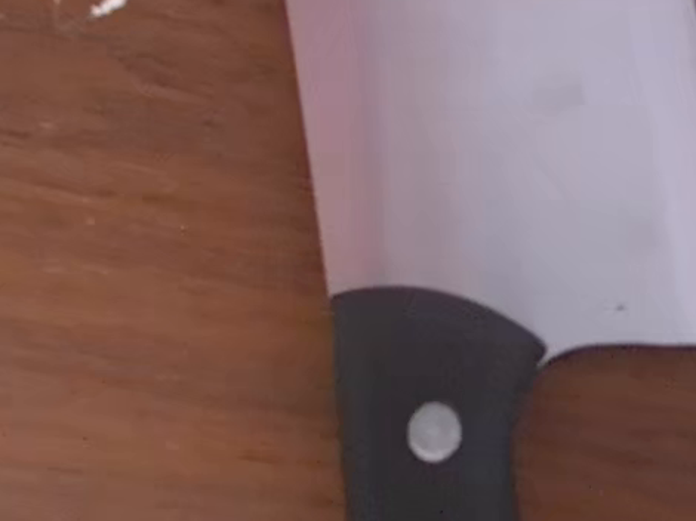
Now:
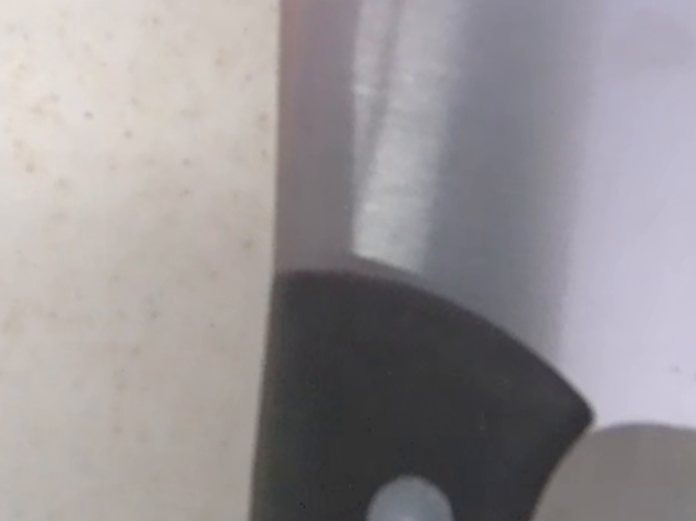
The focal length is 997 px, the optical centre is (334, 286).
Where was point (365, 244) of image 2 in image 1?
moved
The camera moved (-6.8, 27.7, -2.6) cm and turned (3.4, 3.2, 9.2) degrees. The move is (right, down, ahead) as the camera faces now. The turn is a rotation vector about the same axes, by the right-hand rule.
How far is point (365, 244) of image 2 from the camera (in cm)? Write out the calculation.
Match in image 1: it moved, so can't triangulate
Depth by eye ≈ 9.7 cm
